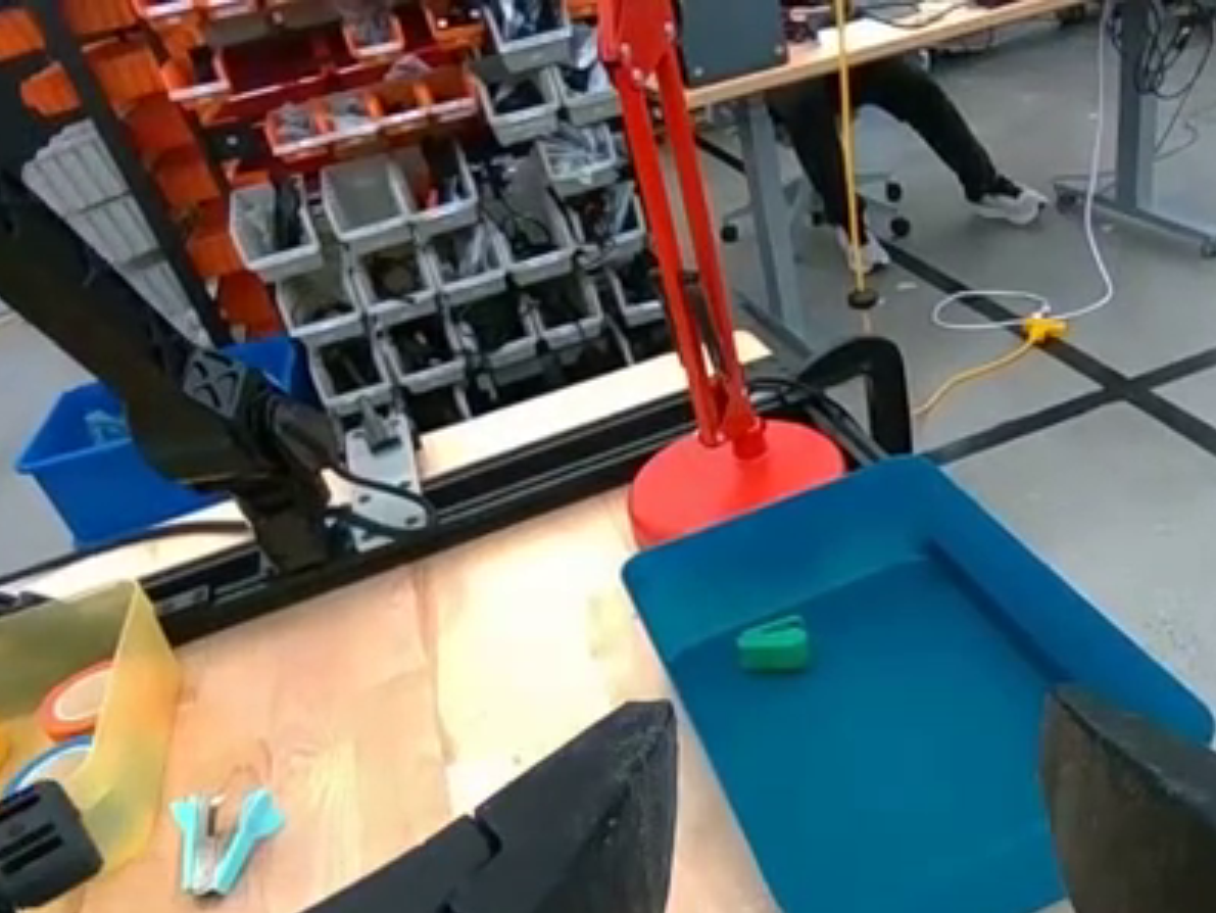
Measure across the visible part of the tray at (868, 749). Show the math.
Actual size ≈ 19.5 cm
Opposite edges: (724, 787), (1094, 610)
Size in the image = √((1094 - 724)² + (787 - 610)²) = 410 px
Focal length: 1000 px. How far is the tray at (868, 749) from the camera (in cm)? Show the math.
Distance from the camera = focal length × actual size / size in the image = 1000 × 19.5 / 410 = 47.6 cm
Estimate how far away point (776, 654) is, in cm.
53.9
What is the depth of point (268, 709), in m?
0.60
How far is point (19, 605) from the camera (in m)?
0.62
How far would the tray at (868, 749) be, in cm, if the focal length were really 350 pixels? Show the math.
Distance from the camera = focal length × actual size / size in the image = 350 × 19.5 / 410 = 16.6 cm
